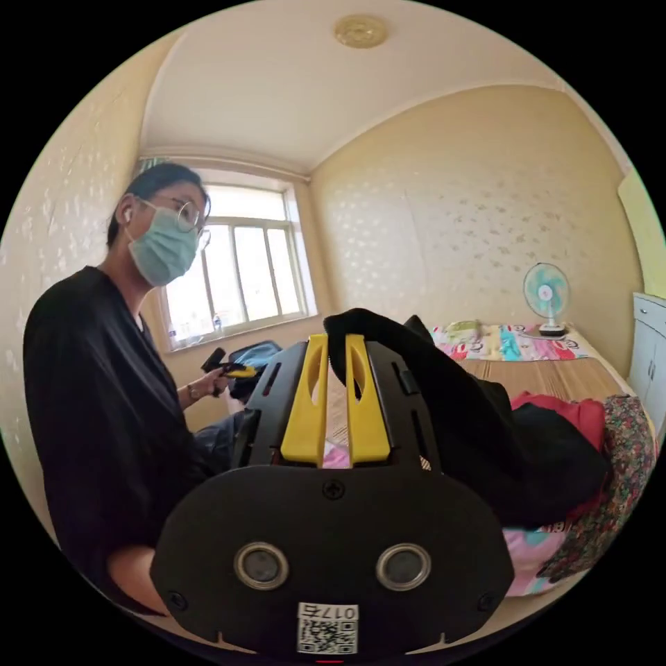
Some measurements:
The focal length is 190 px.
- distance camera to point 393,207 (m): 2.0
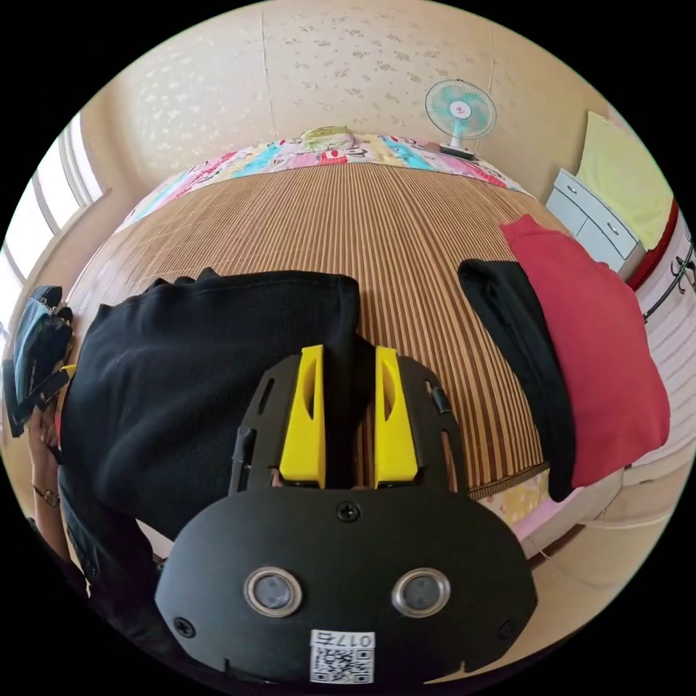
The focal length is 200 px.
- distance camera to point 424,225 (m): 0.4
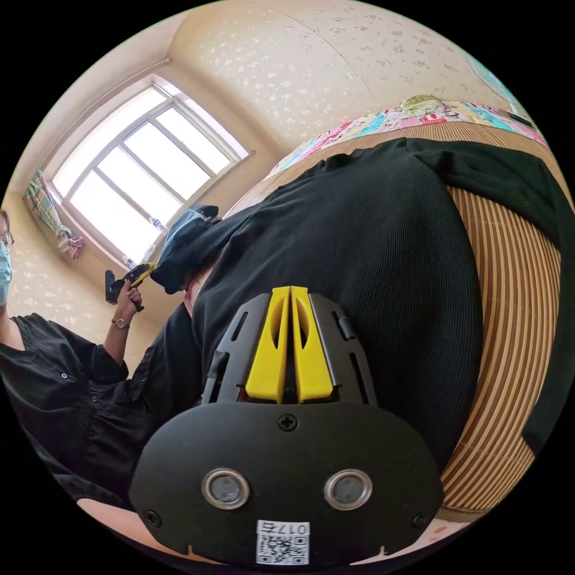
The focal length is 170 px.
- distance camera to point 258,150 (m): 1.8
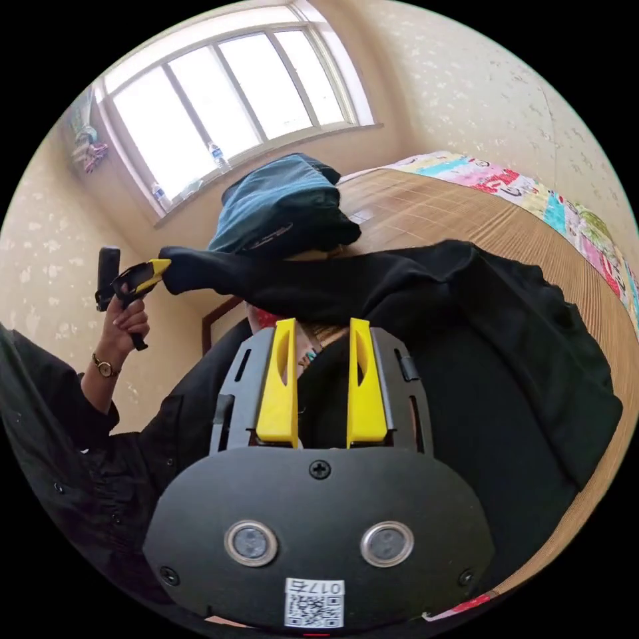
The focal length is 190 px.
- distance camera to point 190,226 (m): 1.2
